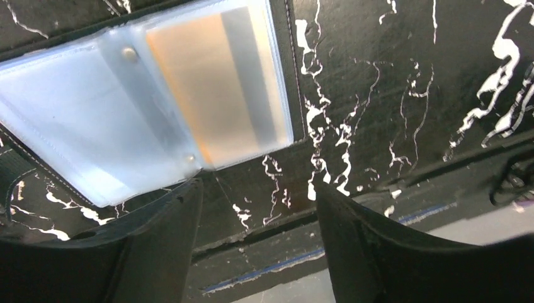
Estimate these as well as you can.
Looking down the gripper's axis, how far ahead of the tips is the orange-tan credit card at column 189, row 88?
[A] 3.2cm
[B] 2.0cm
[A]
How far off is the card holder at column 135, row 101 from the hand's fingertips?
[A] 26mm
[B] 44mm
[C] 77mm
[C]
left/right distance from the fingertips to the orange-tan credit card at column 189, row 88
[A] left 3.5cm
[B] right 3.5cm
[A]
